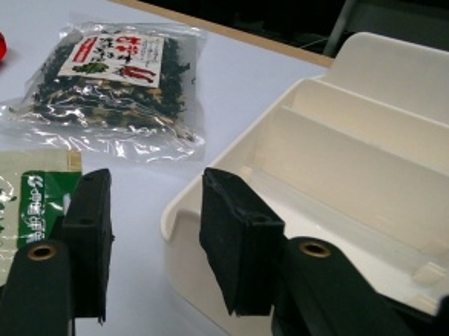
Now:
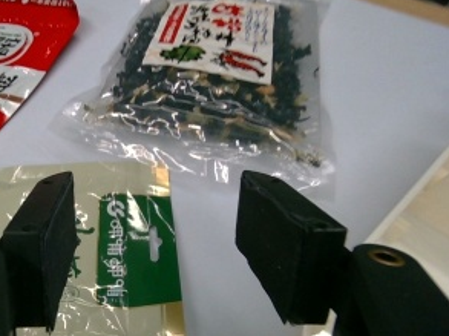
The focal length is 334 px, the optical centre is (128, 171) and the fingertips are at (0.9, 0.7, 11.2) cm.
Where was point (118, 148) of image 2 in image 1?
[38, 137]
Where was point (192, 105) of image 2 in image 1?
[97, 102]
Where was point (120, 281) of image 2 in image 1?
[38, 233]
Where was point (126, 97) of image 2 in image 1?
[44, 100]
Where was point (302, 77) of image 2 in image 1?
[183, 84]
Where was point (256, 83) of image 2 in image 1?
[147, 87]
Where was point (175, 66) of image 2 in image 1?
[84, 76]
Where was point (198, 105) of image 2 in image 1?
[102, 102]
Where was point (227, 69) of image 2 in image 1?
[125, 78]
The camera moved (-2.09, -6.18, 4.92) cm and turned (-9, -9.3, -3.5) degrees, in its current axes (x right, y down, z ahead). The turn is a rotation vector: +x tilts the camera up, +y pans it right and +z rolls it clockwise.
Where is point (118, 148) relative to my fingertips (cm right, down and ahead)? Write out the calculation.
In image 1: (38, 137)
Lens distortion: small
With the camera's turn undone = (38, 137) rotated by (9, 9.3, 3.5) degrees = (96, 81)
Shift in y = 81 − 148 = -67 px
Pixels from centre = 81 − 171 = -90 px
Depth = (focal length × move down − pixels from centre × move ahead) / shift = (334 × (-6.18) − (-90) × 4.92) / (-67) = (-2064.12 − (-442.8)) / (-67) = -1621.32 / (-67) = 24.2 cm
Right of the camera = (x − centre x) × depth / focal length = (118 − 128) × 24.2 / 334 = -0.7 cm
Down from the camera = (y − centre y) × depth / focal length = (148 − 171) × 24.2 / 334 = -1.7 cm
Offset = (right, down, depth) − fingertips = (-0.7, -1.7, 24.2) − (0.9, 0.7, 11.2) = (-1.6, -2.4, 13.0) cm
Between the fingers? no
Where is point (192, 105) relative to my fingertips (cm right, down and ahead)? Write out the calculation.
In image 1: (97, 102)
Lens distortion: small
With the camera's turn undone = (97, 102) rotated by (9, 9.3, 3.5) degrees = (157, 45)
Shift in y = 45 − 105 = -60 px
Pixels from centre = 45 − 171 = -126 px
Depth = (focal length × move down − pixels from centre × move ahead) / shift = (334 × (-6.18) − (-126) × 4.92) / (-60) = (-2064.12 − (-619.92)) / (-60) = -1444.2 / (-60) = 24.1 cm
Right of the camera = (x − centre x) × depth / focal length = (192 − 128) × 24.1 / 334 = 4.6 cm
Down from the camera = (y − centre y) × depth / focal length = (105 − 171) × 24.1 / 334 = -4.8 cm
Offset = (right, down, depth) − fingertips = (4.6, -4.8, 24.1) − (0.9, 0.7, 11.2) = (3.7, -5.5, 12.9) cm
Between the fingers? no
